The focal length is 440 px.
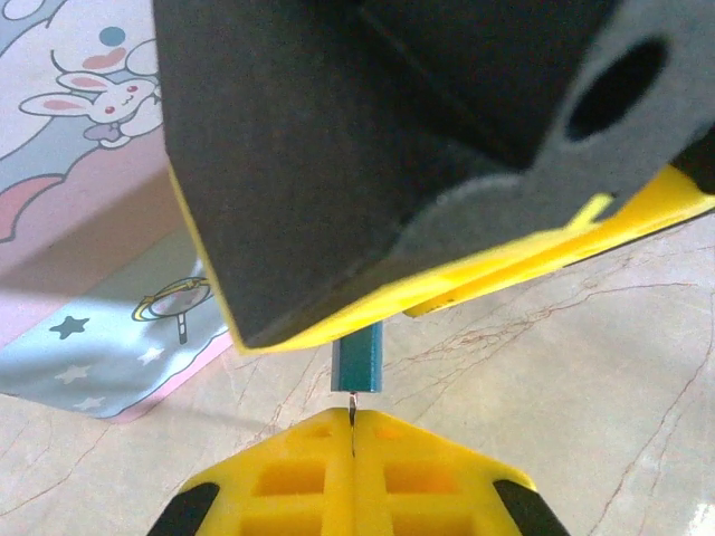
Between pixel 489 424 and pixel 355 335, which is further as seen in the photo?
pixel 489 424

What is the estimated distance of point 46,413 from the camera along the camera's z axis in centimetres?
13.7

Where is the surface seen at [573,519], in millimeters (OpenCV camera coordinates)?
(55, 62, 108)

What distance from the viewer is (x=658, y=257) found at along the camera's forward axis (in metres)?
0.138

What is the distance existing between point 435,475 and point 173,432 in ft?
0.292

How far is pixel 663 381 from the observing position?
0.121 metres

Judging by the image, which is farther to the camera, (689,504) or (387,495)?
(689,504)

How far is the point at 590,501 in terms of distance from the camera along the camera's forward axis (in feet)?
0.359

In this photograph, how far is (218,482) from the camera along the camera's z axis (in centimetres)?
6.4

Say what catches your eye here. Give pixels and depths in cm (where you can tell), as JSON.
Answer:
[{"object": "small teal padlock", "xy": [358, 360], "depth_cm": 9.3}, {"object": "thin silvery key", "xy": [353, 402]}]

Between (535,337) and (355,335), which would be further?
(535,337)

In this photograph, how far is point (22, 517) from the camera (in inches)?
4.84

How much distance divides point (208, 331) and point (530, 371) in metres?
0.095

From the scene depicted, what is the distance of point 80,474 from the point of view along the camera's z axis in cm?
12.7

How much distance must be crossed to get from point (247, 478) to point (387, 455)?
0.022m

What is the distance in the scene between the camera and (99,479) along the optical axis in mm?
125

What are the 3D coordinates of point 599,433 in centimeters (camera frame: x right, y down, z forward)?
(6.7, 4.4, 11.6)

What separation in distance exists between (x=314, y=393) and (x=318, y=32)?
0.372ft
